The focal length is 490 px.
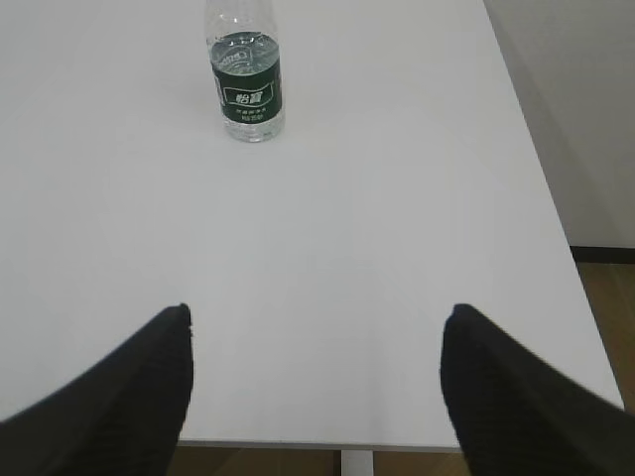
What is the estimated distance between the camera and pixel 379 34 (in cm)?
57.3

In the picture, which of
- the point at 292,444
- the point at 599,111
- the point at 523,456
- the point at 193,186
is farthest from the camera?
the point at 599,111

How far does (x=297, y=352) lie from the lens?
33.5 cm

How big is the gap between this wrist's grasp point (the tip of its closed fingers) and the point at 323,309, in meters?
0.238

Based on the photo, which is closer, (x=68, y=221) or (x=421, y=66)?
(x=68, y=221)

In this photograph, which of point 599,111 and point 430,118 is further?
point 599,111

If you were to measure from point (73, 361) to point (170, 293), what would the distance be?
7.5 centimetres

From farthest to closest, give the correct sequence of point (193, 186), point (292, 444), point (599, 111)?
1. point (599, 111)
2. point (193, 186)
3. point (292, 444)

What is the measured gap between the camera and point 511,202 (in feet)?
1.379

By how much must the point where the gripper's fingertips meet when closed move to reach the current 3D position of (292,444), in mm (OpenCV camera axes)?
(-16, 115, 184)

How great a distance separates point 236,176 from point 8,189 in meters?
0.190

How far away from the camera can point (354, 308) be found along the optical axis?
35.7 cm

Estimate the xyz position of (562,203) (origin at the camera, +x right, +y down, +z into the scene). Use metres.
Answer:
(0.518, -0.034, 1.048)

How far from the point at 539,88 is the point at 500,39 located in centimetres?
12.5

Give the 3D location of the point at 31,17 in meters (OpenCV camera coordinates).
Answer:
(-0.330, -0.232, 0.561)

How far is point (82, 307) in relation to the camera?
1.155ft

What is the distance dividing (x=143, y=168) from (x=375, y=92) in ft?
0.801

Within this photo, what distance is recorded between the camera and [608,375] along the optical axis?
330 mm

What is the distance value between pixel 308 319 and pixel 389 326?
0.192 ft

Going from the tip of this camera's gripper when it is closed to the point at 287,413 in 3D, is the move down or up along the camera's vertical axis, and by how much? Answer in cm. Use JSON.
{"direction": "down", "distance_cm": 9.8}

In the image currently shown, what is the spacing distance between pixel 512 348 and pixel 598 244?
4.050ft

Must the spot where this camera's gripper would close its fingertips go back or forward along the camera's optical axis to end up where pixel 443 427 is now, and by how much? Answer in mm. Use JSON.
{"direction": "forward", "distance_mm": 187}

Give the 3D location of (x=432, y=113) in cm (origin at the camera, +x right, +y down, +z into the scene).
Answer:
(11.3, -10.7, 49.1)

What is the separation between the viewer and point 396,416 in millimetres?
312

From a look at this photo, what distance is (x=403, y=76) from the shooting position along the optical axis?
528 mm

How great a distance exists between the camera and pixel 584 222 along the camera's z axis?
3.601 ft

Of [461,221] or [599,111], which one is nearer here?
[461,221]
